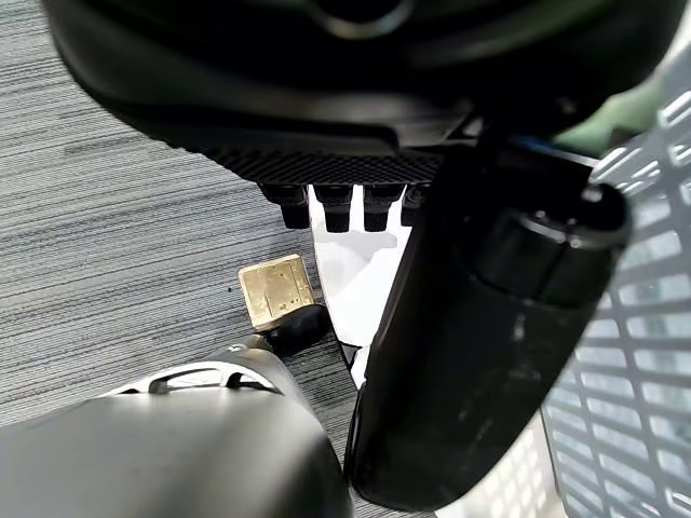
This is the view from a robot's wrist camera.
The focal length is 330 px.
what depth is point (599, 175) at
(1) 8.2 centimetres
(2) 35.1 centimetres
(3) 16.9 centimetres
3
what depth is point (92, 182) at
(1) 29.8 centimetres
(2) 124.6 centimetres
(3) 14.6 centimetres
(4) 60.9 centimetres
4
what depth is point (555, 282) at
(1) 2.7 centimetres
(2) 4.3 centimetres
2
what depth is point (238, 200) at
(1) 64.5 centimetres
(2) 31.8 centimetres
1
what depth is point (378, 480) at
(1) 7.4 centimetres
(2) 14.1 centimetres
1
what depth is point (129, 229) at
(1) 129.7 centimetres
(2) 60.6 centimetres
2
distance from camera to point (352, 472)?
(1) 8.1 centimetres
(2) 3.7 centimetres
(3) 12.0 centimetres
(4) 5.5 centimetres
1
